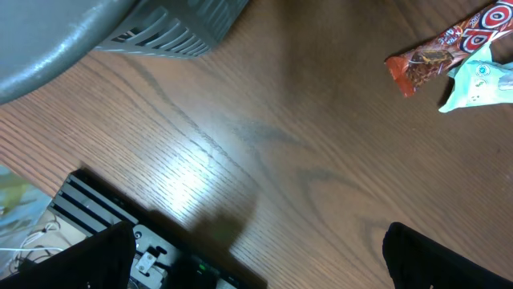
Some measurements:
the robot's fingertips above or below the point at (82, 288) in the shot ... Above
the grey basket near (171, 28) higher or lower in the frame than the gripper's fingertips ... Higher
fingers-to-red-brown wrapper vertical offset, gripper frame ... 0.9 inches up
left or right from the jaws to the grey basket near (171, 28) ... Left
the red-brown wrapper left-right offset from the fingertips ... 7.5 inches right
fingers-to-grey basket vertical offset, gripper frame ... 2.6 inches up
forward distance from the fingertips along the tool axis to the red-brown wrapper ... 9.6 inches
